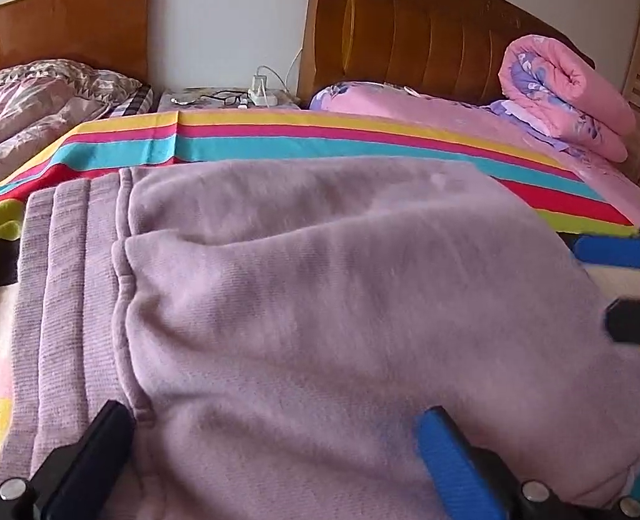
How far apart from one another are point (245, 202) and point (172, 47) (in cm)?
147.3

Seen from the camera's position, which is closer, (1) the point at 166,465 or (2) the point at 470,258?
(1) the point at 166,465

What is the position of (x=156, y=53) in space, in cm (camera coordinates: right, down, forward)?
(-61.0, -84.3, 127.2)

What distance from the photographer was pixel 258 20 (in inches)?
51.84

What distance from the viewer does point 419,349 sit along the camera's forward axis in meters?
0.14

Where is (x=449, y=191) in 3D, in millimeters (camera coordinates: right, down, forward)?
(89, -48, 251)

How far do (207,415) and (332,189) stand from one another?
0.15 metres

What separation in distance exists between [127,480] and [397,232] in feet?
0.48

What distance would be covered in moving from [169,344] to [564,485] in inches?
5.76

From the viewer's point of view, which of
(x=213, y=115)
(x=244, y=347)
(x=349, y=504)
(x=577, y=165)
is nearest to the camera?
(x=349, y=504)

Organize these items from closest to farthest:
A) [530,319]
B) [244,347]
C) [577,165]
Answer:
1. [244,347]
2. [530,319]
3. [577,165]

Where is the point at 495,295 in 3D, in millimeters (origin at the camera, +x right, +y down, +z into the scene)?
(82, 14, 165)

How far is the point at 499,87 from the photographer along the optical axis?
1575mm

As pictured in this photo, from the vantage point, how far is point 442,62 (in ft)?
4.77

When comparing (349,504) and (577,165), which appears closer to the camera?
(349,504)

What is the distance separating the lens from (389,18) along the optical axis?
1.31 meters

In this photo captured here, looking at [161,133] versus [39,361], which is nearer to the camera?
[39,361]

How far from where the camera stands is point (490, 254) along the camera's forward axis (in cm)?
18.4

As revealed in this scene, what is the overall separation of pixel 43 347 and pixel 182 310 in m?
0.05

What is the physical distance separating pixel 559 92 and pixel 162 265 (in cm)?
165.1

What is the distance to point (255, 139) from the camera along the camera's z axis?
39.1cm

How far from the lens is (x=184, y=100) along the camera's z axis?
122.8cm

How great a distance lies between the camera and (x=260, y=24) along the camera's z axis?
4.367ft
